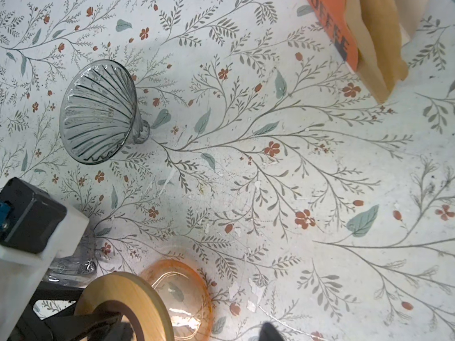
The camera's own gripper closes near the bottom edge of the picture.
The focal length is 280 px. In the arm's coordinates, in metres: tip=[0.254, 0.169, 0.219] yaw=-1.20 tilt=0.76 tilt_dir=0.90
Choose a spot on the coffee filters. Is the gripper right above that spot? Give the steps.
Coffee filters: at (377, 17)
Going straight down, the gripper lands at: (282, 266)
Offset right in the picture ≈ 0.088 m
Offset up in the picture ≈ 0.175 m
Picture right, in the arm's axes = (cos(yaw), sin(yaw)) = (cos(-1.20), sin(-1.20)) = (0.362, -0.932)
Picture up, in the arm's axes = (-sin(yaw), cos(yaw)) = (0.932, 0.362)
Move = offset right * picture right + offset up * picture up = 0.088 * (0.362, -0.932) + 0.175 * (0.932, 0.362) = (0.195, -0.019) m
Goal = tip + move = (0.254, 0.169) + (0.195, -0.019) = (0.449, 0.150) m
Length of the move = sqrt(0.195^2 + (-0.019)^2) = 0.196 m
Lined up (within 0.02 m)? 0.196 >= 0.02, so no
